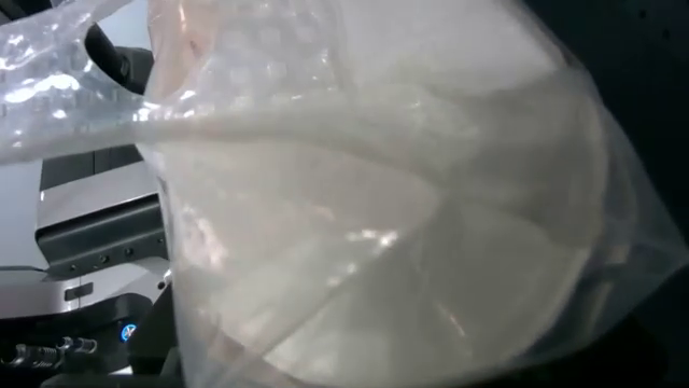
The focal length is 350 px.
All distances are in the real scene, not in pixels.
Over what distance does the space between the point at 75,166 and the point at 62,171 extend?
15 millimetres

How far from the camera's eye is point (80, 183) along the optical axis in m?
0.379

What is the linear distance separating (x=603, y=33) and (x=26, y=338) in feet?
1.826

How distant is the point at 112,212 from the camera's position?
1.208ft

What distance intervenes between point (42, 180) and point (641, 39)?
1.897 feet

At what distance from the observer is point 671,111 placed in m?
0.236

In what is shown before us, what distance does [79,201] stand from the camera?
0.370 m

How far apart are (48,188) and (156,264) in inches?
6.11

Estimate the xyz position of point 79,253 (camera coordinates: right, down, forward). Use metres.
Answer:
(-0.278, 0.065, 0.369)

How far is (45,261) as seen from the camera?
0.377 metres

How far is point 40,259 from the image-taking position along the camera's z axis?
37.9cm

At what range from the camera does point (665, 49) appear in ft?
0.823

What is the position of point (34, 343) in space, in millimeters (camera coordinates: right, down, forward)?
(-282, 139, 321)

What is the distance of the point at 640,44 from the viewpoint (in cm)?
25.8

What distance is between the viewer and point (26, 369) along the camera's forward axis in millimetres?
301

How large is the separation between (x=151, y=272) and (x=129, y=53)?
0.286 metres

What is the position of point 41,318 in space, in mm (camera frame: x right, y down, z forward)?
(-280, 117, 326)

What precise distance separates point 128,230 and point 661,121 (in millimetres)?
473
